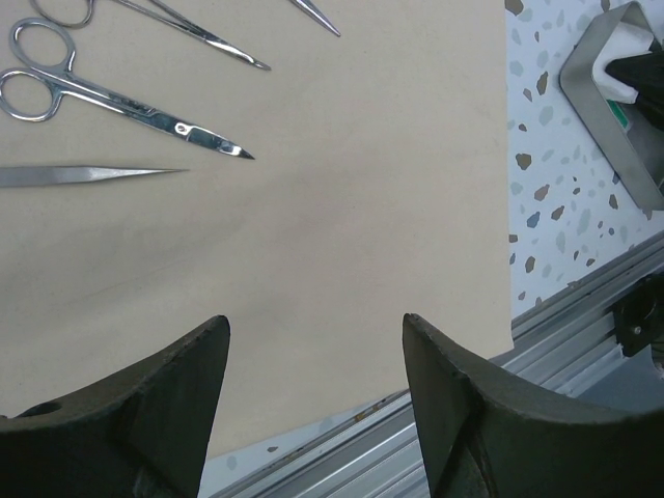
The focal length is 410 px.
From the camera's viewpoint, the closer of the surface at (486,77) and the surface at (289,156) is the surface at (289,156).
Of the surface at (198,399) and the surface at (408,267), the shallower in depth is the surface at (198,399).
In the depth comparison of the surface at (39,191) and the surface at (547,220), the closer one is the surface at (39,191).
Between the surface at (486,77) and the surface at (300,80), the distance is 15.8 cm.
Along the camera's viewing axis, the surface at (300,80) is 26.5 cm out.
The actual distance between the surface at (198,399) and the surface at (408,267) is close to 23.4 cm.
